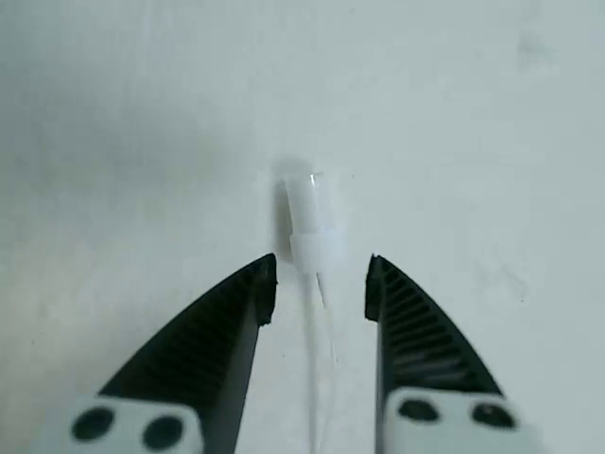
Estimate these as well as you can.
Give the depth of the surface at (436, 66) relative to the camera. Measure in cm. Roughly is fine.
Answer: 21 centimetres
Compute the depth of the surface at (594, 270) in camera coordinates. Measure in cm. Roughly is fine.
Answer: 24 centimetres
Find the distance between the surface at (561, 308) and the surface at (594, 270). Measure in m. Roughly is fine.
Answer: 0.03 metres
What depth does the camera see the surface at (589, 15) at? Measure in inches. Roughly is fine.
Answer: 9 inches
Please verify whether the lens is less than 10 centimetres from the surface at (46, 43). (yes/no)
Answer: No
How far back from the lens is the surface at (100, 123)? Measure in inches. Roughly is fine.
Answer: 7 inches
